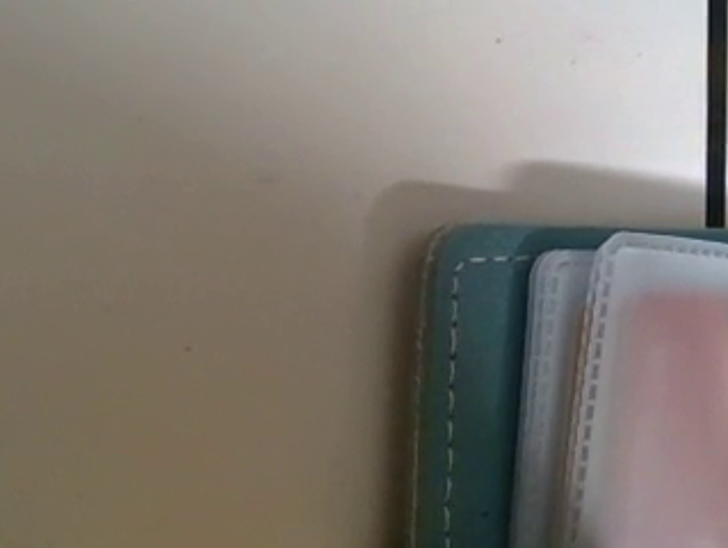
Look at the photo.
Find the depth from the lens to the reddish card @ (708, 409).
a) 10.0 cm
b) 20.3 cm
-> a
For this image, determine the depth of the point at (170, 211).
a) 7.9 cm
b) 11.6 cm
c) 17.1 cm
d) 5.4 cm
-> a
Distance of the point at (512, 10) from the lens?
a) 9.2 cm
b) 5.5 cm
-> a
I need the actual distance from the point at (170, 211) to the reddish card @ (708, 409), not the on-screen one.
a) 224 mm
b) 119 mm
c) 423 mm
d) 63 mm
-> d
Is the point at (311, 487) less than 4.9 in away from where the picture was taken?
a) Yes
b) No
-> a
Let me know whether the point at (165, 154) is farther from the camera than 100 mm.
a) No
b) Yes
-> a
